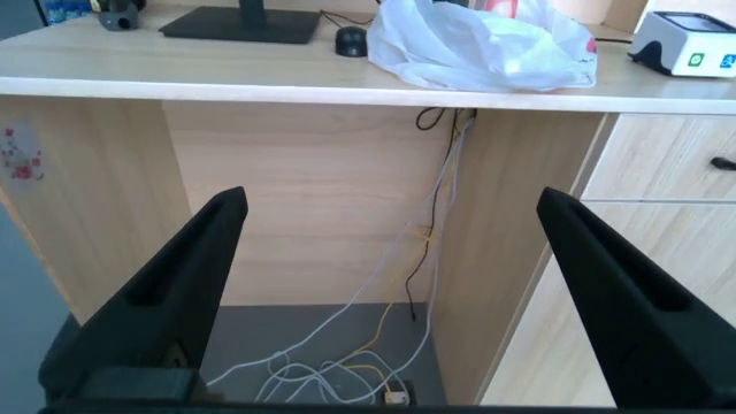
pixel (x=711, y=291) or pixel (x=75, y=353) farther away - pixel (x=711, y=291)
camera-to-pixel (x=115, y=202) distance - 66 cm
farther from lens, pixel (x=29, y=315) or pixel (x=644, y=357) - pixel (x=29, y=315)
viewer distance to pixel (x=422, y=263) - 112 cm
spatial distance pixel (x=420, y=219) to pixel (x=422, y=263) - 17 cm
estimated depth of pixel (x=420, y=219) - 102 cm
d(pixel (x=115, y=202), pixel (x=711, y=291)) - 106 cm
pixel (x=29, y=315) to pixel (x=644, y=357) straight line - 164 cm
